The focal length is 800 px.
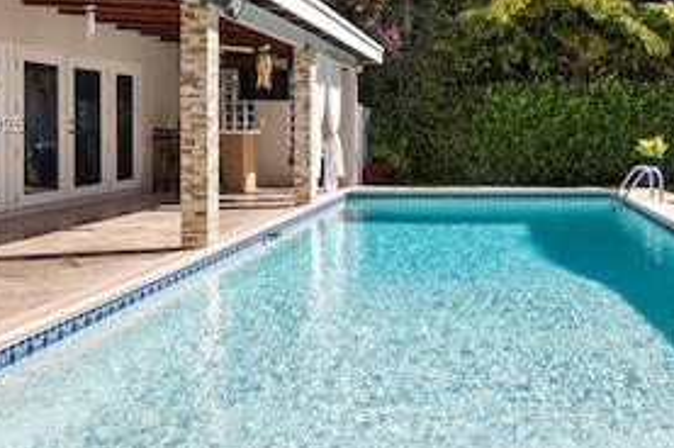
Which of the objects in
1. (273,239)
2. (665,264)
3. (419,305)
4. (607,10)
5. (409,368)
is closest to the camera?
(409,368)

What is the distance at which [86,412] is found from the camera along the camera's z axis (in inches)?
191

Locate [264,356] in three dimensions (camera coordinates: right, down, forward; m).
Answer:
(-0.45, 0.87, 5.72)

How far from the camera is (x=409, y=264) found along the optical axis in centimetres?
891

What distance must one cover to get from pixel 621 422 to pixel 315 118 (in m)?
9.11

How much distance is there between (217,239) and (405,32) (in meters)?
8.80

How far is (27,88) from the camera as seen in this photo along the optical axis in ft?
39.3

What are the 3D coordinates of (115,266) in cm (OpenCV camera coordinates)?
(-187, 33, 757)

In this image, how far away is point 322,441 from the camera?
4270 mm

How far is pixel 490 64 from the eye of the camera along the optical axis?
15.9m

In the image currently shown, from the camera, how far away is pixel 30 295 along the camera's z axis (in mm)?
6416

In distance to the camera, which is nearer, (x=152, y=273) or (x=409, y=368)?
(x=409, y=368)

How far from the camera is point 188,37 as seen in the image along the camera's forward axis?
325 inches

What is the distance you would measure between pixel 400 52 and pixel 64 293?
1098 centimetres

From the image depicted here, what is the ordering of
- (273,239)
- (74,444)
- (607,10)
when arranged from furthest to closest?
(607,10), (273,239), (74,444)

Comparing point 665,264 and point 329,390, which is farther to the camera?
point 665,264

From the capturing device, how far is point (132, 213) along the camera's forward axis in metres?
11.7

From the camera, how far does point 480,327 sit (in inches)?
244

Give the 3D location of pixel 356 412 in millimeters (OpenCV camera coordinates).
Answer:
(133, 1023, 4609)

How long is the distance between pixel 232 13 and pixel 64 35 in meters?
4.83

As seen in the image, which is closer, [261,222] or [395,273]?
[395,273]

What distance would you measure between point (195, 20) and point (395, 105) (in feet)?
28.0

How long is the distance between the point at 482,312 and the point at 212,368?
89.2 inches
